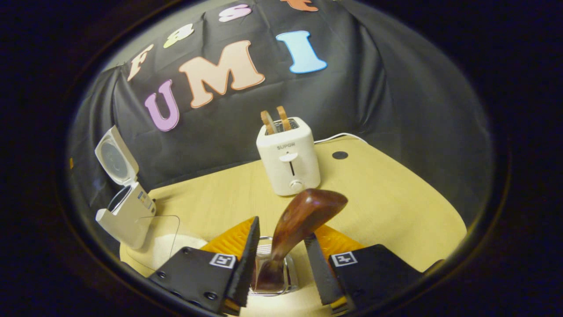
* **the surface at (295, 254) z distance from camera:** 20 cm.
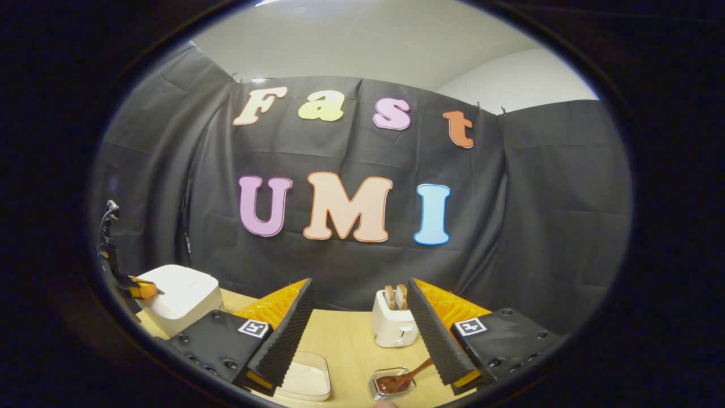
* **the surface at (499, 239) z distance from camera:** 79 cm.
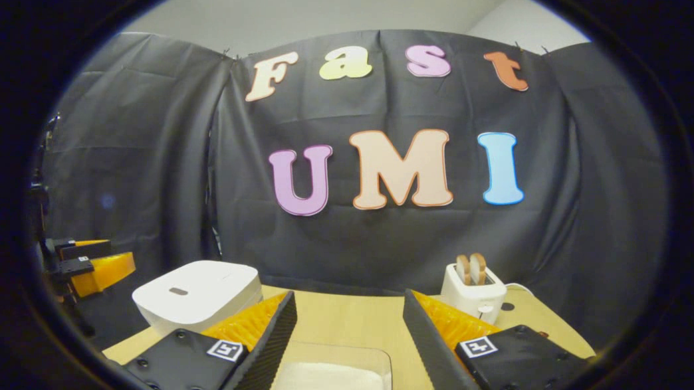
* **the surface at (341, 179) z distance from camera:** 81 cm.
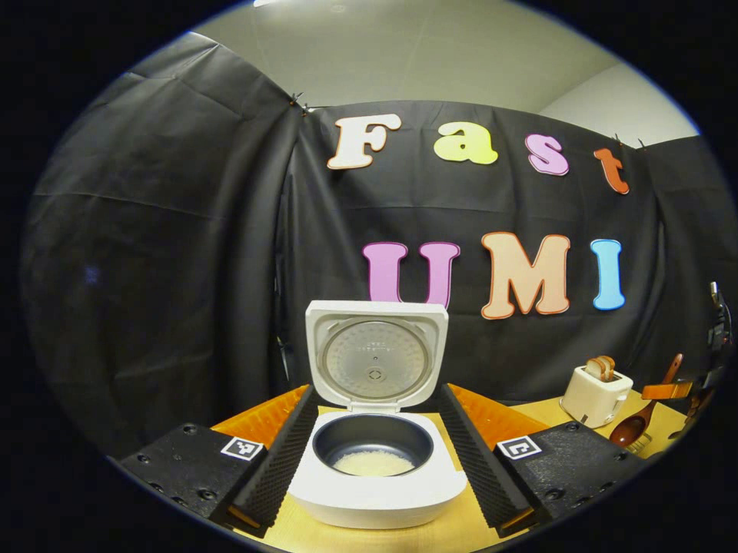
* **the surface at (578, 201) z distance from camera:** 62 cm.
